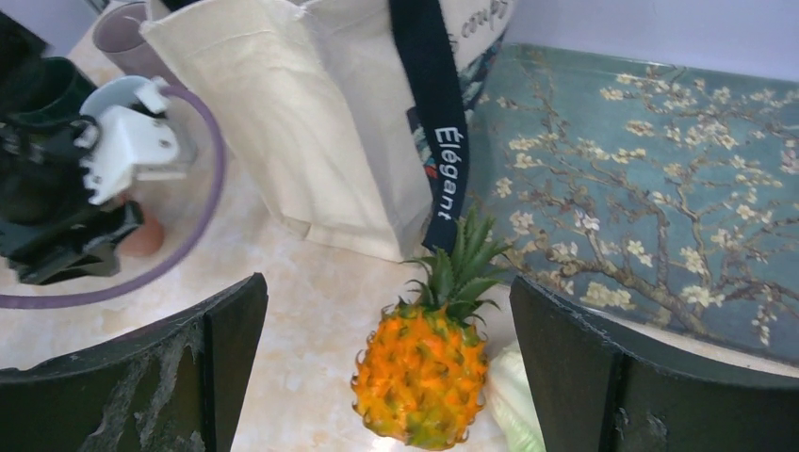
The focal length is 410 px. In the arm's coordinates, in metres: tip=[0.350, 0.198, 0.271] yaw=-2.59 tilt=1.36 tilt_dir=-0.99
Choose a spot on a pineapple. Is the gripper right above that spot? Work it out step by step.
Pineapple: pixel (417, 381)
Spot straight below the gripper: (420, 360)
Gap right in the picture ≈ -0.002 m
Gap up in the picture ≈ -0.014 m
Picture right, in the arm's axes = (cos(yaw), sin(yaw)) = (cos(-2.59), sin(-2.59)) = (-0.852, -0.524)
Picture up, in the arm's axes = (-sin(yaw), cos(yaw)) = (0.524, -0.852)
Move = gap right × picture right + gap up × picture up = -0.002 × (-0.852, -0.524) + (-0.014) × (0.524, -0.852) = (-0.006, 0.013) m
Goal = tip + move = (0.350, 0.198) + (-0.006, 0.013) = (0.344, 0.211) m
Length of the move = √((-0.006)² + 0.013²) = 0.014 m
Lined up (within 0.02 m)? 0.014 < 0.02, so yes
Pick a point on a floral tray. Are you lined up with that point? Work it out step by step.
Floral tray: pixel (633, 181)
Spot straight below the gripper: (420, 360)
Gap right in the picture ≈ 0.222 m
Gap up in the picture ≈ 0.190 m
Picture right, in the arm's axes = (cos(yaw), sin(yaw)) = (cos(-2.59), sin(-2.59)) = (-0.852, -0.524)
Picture up, in the arm's axes = (-sin(yaw), cos(yaw)) = (0.524, -0.852)
Move = gap right × picture right + gap up × picture up = 0.222 × (-0.852, -0.524) + 0.190 × (0.524, -0.852) = (-0.090, -0.278) m
Goal = tip + move = (0.350, 0.198) + (-0.090, -0.278) = (0.260, -0.080) m
Length of the move = √((-0.090)² + (-0.278)²) = 0.292 m
Lined up (within 0.02 m)? 0.292 ≥ 0.02, so no
